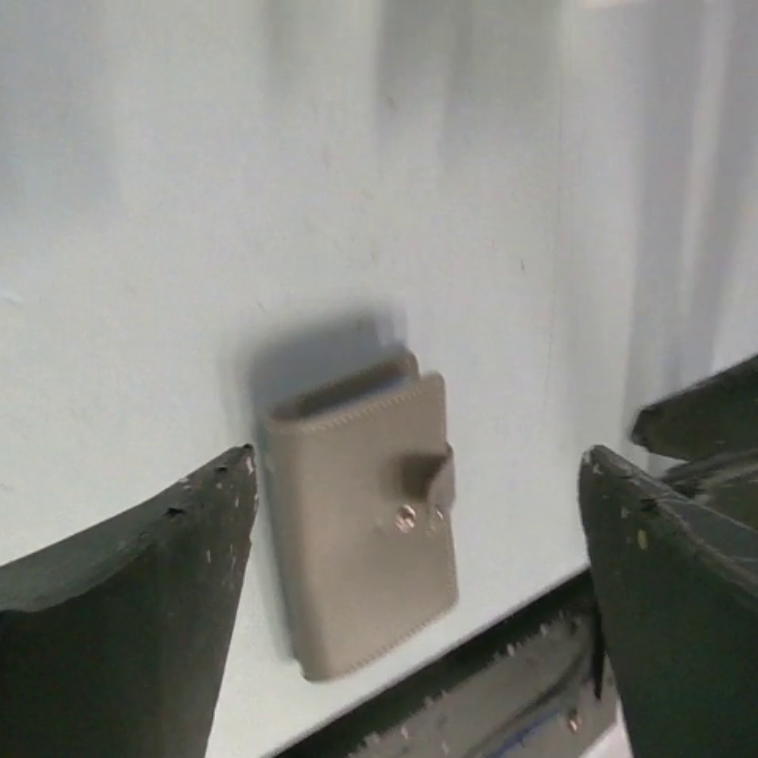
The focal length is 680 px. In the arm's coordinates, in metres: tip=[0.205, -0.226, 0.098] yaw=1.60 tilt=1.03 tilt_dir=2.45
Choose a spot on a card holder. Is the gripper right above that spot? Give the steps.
Card holder: at (360, 465)
Going straight down, the gripper lands at: (199, 409)
Gap right in the image: about 0.050 m
Gap up in the image: about -0.025 m
Image right, in the arm's axes = (cos(yaw), sin(yaw)) = (cos(1.60), sin(1.60)) = (-0.029, 1.000)
Image up, in the arm's axes = (-sin(yaw), cos(yaw)) = (-1.000, -0.029)
Move = gap right * image right + gap up * image up = 0.050 * (-0.029, 1.000) + (-0.025) * (-1.000, -0.029) = (0.024, 0.051) m
Goal = tip + move = (0.205, -0.226) + (0.024, 0.051) = (0.229, -0.175) m
Length of the move = sqrt(0.024^2 + 0.051^2) = 0.056 m
Lined up (within 0.02 m)? 0.056 >= 0.02, so no
